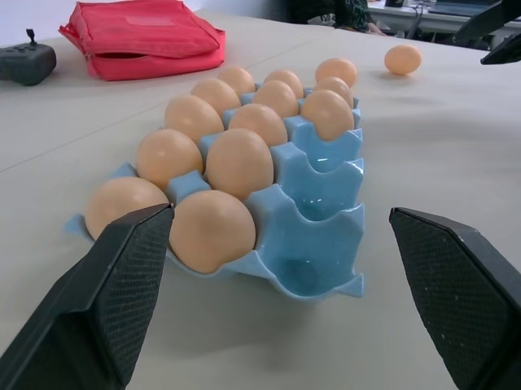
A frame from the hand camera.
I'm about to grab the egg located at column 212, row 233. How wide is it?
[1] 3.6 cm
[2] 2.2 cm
1
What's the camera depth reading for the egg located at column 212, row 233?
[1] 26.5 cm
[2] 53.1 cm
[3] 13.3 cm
3
